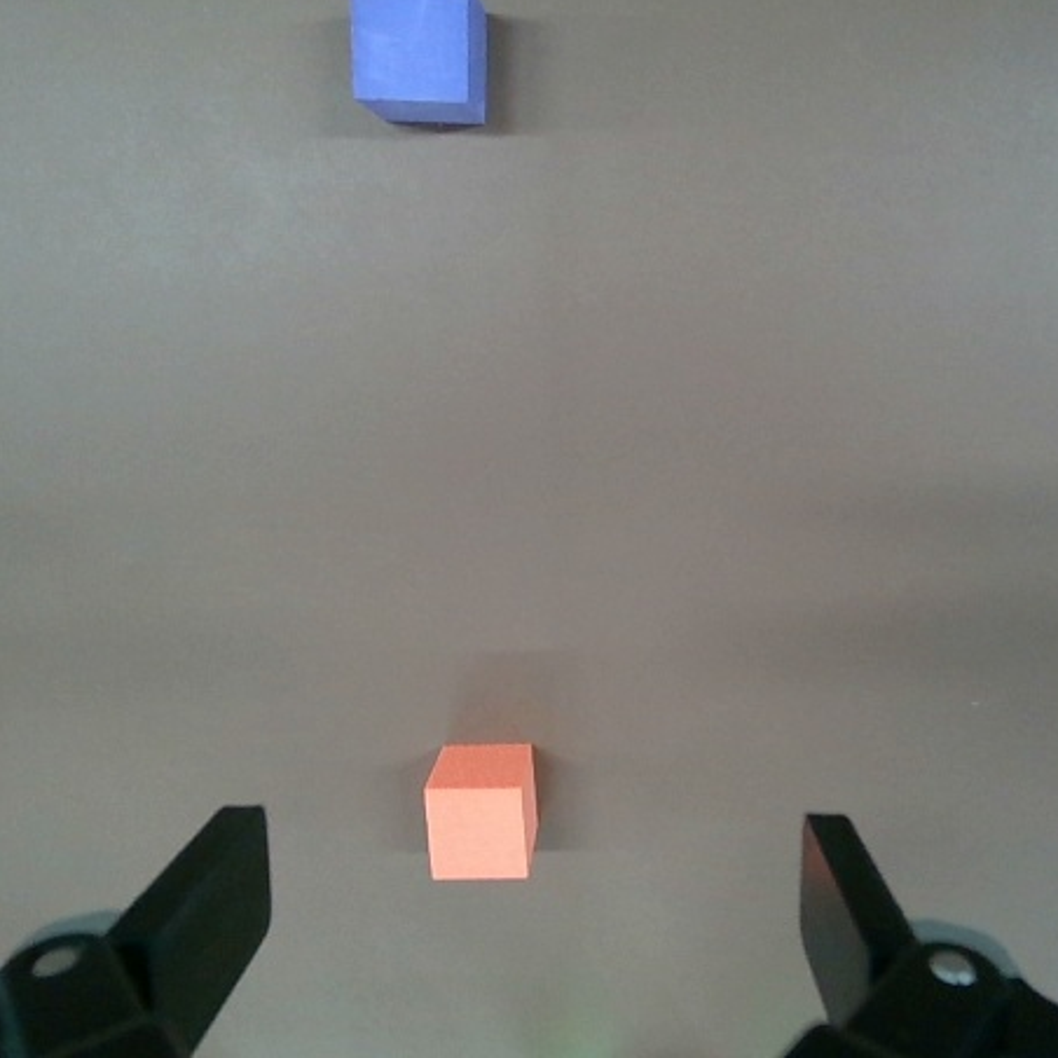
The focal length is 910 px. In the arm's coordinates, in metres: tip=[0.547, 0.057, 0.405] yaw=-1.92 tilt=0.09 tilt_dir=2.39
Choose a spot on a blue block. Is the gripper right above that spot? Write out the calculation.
Blue block: at (417, 22)
Going straight down, the gripper lands at: (600, 470)
Offset right in the image ≈ -0.088 m
Offset up in the image ≈ 0.238 m
Image right, in the arm's axes = (cos(yaw), sin(yaw)) = (cos(-1.92), sin(-1.92)) = (-0.342, -0.940)
Image up, in the arm's axes = (-sin(yaw), cos(yaw)) = (0.940, -0.342)
Move = offset right · image right + offset up · image up = -0.088 · (-0.342, -0.940) + 0.238 · (0.940, -0.342) = (0.254, 0.001) m
Goal = tip + move = (0.547, 0.057) + (0.254, 0.001) = (0.801, 0.058) m
Distance to move = √(0.254² + 0.001²) = 0.254 m
Lined up (within 0.02 m)? 0.254 ≥ 0.02, so no
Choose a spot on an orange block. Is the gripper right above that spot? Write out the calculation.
Orange block: at (481, 789)
Going straight down, the gripper lands at: (600, 470)
Offset right in the image ≈ -0.073 m
Offset up in the image ≈ -0.188 m
Image right, in the arm's axes = (cos(yaw), sin(yaw)) = (cos(-1.92), sin(-1.92)) = (-0.342, -0.940)
Image up, in the arm's axes = (-sin(yaw), cos(yaw)) = (0.940, -0.342)
Move = offset right · image right + offset up · image up = -0.073 · (-0.342, -0.940) + (-0.188) · (0.940, -0.342) = (-0.152, 0.133) m
Goal = tip + move = (0.547, 0.057) + (-0.152, 0.133) = (0.395, 0.190) m
Distance to move = √((-0.152)² + 0.133²) = 0.202 m
Lined up (within 0.02 m)? 0.202 ≥ 0.02, so no
